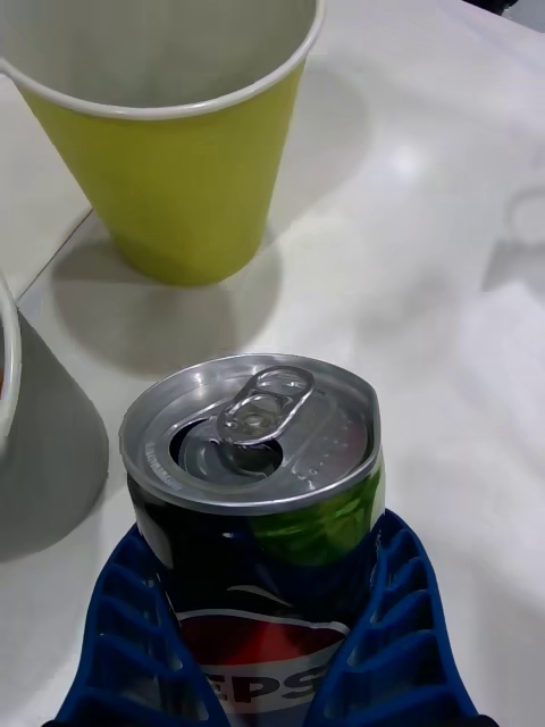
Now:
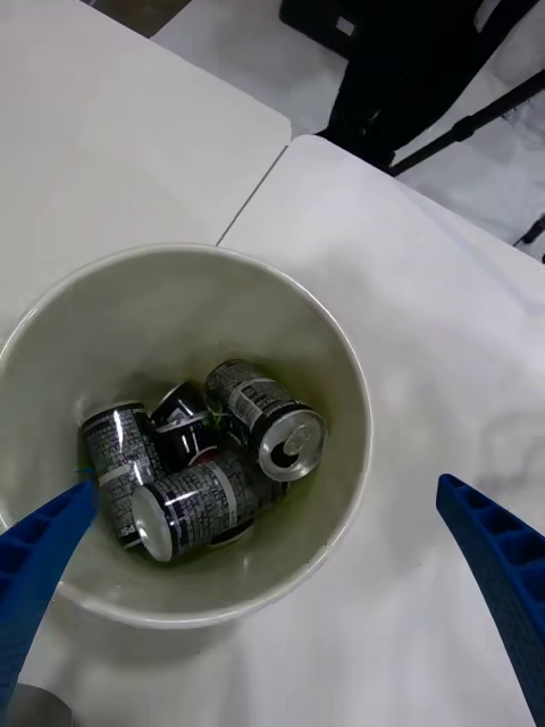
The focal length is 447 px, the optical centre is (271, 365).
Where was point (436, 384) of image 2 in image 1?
[454, 160]
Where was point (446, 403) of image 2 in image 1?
[465, 177]
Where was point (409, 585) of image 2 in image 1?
[419, 330]
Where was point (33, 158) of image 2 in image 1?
out of view
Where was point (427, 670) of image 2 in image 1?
[436, 403]
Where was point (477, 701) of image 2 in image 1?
[489, 433]
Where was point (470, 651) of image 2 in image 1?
[484, 391]
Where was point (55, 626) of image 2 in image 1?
[76, 337]
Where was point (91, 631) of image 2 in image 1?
[107, 343]
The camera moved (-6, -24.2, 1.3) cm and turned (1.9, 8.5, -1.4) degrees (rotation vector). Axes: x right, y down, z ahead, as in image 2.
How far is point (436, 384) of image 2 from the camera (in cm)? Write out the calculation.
In image 1: (454, 160)
Lens distortion: small
Corrected for the turn = (454, 160) rotated by (-1.9, -8.5, 1.4) degrees = (383, 190)
Parallax in y = 190 - 384 = -194 px
Pixels from centre = 190 - 365 = -175 px
Depth = (focal length * move down - pixels from centre * move ahead) / parallax = (447 * (-24.2) - (-175) * 1.3) / (-194) = (-10817.4 - (-227.5)) / (-194) = -10589.9 / (-194) = 54.6 cm
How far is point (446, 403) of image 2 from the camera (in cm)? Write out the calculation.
In image 1: (465, 177)
Lens distortion: small
Corrected for the turn = (465, 177) rotated by (-1.9, -8.5, 1.4) degrees = (393, 207)
Parallax in y = 207 - 403 = -196 px
Pixels from centre = 207 - 365 = -158 px
Depth = (focal length * move down - pixels from centre * move ahead) / parallax = (447 * (-24.2) - (-158) * 1.3) / (-196) = (-10817.4 - (-205.4)) / (-196) = -10612 / (-196) = 54.1 cm
